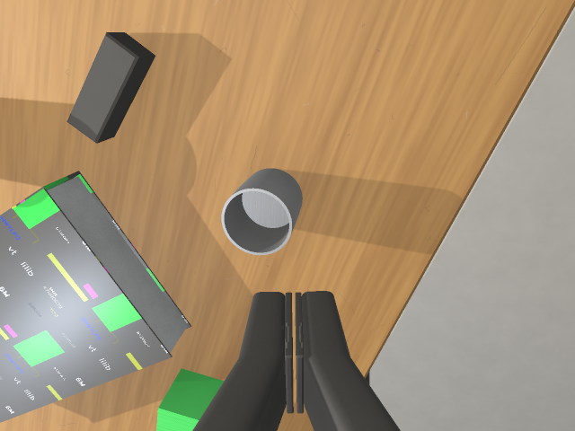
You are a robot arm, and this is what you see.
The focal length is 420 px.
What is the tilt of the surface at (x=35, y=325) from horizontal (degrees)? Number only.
0
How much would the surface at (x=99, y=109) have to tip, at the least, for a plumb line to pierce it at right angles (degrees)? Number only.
0
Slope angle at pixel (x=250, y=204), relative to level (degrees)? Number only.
0
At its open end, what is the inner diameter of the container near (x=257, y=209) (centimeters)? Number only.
3
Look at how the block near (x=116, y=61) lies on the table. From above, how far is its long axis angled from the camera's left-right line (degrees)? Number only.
54
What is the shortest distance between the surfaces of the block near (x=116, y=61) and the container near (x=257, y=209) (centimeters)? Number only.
7
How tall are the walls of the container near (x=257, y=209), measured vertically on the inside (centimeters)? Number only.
3
